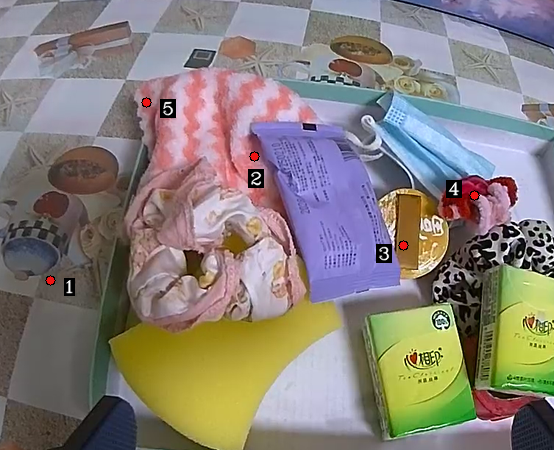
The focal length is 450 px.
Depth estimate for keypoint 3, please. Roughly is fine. About 0.24 m
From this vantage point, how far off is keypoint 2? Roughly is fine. About 0.24 m
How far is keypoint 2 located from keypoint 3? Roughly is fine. About 0.09 m
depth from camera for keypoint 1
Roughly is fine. About 0.25 m
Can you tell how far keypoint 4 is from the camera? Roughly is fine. About 0.23 m
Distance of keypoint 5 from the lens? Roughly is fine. About 0.26 m
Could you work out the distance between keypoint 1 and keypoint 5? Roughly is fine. About 0.12 m
